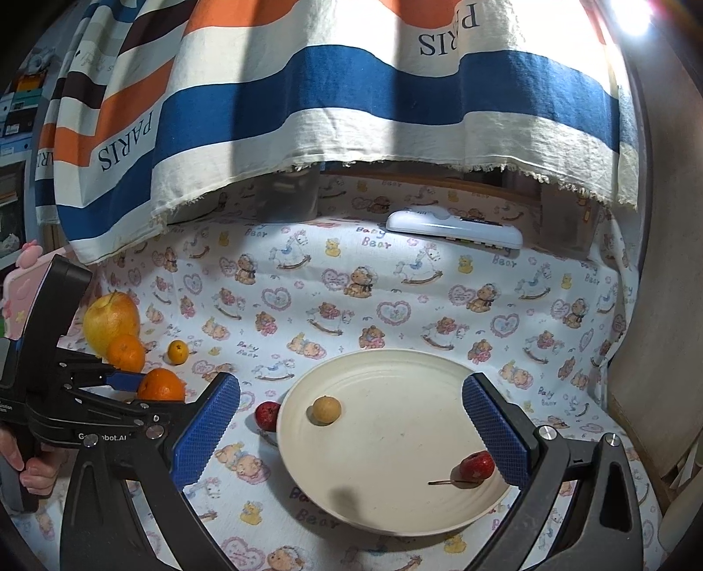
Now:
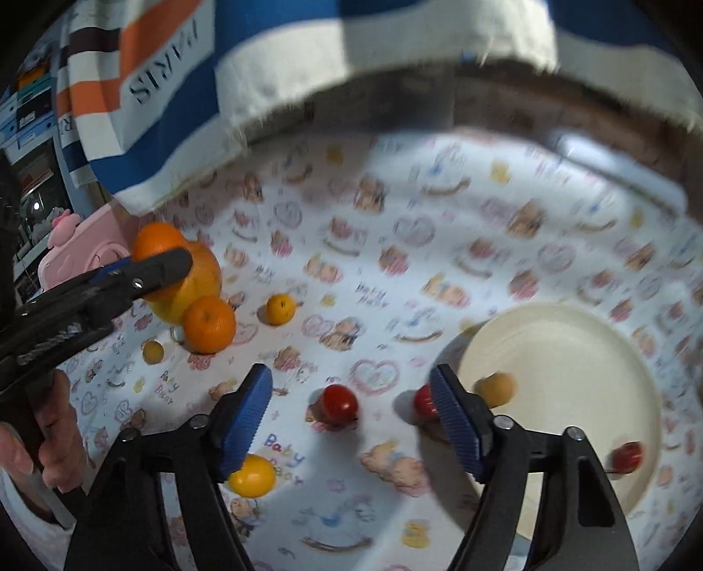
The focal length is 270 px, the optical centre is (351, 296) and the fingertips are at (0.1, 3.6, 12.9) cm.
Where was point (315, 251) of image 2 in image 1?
[211, 315]
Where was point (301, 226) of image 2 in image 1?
[201, 293]
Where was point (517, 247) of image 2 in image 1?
[358, 306]
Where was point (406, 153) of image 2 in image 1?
[269, 239]
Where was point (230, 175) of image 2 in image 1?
[156, 246]
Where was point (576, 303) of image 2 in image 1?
[429, 350]
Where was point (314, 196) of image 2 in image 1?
[210, 271]
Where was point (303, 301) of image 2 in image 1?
[196, 350]
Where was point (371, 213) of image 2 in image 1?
[246, 284]
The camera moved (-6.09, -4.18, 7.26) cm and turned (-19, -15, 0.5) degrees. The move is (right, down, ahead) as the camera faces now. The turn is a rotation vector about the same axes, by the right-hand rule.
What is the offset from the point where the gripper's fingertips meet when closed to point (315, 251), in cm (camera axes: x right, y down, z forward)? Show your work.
In image 1: (211, 315)
Lens distortion: too large to triangulate
Estimated depth ~ 29.0 cm
Right of the camera = (x - centre x) * depth / focal length = (315 - 351) * 29.0 / 270 = -3.9 cm
Down from the camera = (y - centre y) * depth / focal length = (251 - 296) * 29.0 / 270 = -4.8 cm
From the fingertips = (right, down, depth) - fingertips = (-3.9, -4.8, 29.0) - (0.1, 3.6, 12.9) = (-4.0, -8.4, 16.1) cm
Between the fingers? no
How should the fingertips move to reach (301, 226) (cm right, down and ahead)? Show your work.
In image 1: (201, 293)
Lens distortion: too large to triangulate
Estimated depth ~ 27.3 cm
Right of the camera ~ -5.3 cm
Down from the camera ~ -7.3 cm
From the fingertips = (right, down, depth) - fingertips = (-5.3, -7.3, 27.3) - (0.1, 3.6, 12.9) = (-5.4, -10.9, 14.4) cm
Between the fingers? no
